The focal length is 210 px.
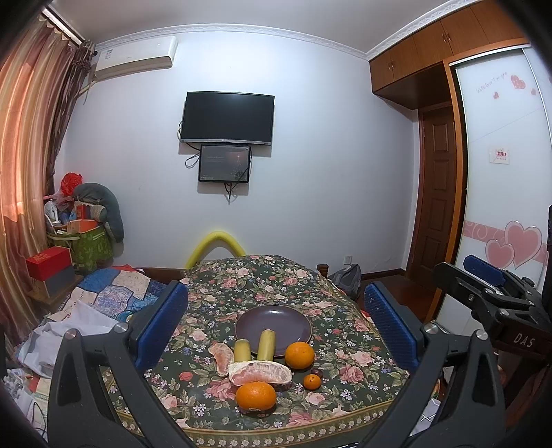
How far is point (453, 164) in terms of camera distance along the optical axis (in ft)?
4.876

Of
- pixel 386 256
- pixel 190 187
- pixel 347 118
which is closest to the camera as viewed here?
pixel 190 187

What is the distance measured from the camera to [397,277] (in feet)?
7.180

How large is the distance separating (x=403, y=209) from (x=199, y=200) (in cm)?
211.4

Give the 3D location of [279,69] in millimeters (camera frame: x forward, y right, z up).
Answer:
(1538, 25, 1363)

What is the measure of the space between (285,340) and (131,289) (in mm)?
852

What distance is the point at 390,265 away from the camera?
7.305 feet

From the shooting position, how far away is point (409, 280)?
6.890 feet

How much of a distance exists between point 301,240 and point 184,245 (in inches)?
39.87

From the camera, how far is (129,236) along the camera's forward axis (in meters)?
1.508

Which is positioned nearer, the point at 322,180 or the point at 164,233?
the point at 164,233

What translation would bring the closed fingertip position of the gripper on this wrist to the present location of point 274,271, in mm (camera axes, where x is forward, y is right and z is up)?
(783, -7, -179)

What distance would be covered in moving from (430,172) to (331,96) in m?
1.315

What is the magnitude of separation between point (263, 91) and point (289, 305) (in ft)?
5.415

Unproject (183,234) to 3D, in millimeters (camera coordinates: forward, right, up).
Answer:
(1623, -766, -101)

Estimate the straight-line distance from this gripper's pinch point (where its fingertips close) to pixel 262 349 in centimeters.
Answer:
34.6

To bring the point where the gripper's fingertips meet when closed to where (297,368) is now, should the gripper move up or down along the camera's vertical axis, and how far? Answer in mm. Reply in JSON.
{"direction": "down", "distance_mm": 264}

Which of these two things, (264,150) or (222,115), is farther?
(264,150)

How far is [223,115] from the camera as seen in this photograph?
1.460 meters

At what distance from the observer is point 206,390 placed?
27.8 centimetres

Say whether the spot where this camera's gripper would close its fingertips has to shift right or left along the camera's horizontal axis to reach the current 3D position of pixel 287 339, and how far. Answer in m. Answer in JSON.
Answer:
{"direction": "right", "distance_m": 0.027}

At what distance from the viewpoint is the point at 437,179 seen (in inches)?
67.58

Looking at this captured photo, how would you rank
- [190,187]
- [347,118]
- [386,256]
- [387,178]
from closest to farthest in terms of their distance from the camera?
[190,187] < [347,118] < [387,178] < [386,256]

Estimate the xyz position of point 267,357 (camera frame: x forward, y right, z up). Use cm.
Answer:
(36.7, -1.7, -27.4)

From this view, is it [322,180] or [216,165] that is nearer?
[216,165]

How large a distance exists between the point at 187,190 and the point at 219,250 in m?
0.547

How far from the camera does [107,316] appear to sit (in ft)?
1.735
